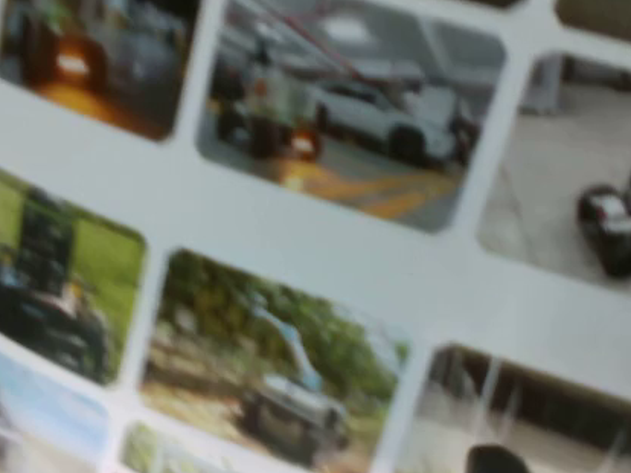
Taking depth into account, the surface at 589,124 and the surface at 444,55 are 2.1 cm apart.
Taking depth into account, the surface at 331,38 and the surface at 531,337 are 5.0 cm apart.
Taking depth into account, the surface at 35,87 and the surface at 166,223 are 3.3 cm apart.
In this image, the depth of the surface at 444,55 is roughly 12.5 cm.
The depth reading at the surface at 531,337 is 12.8 cm.
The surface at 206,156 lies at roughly 13.9 cm from the camera.
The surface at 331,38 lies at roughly 12.9 cm from the camera.
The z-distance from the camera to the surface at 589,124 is 12.1 cm.
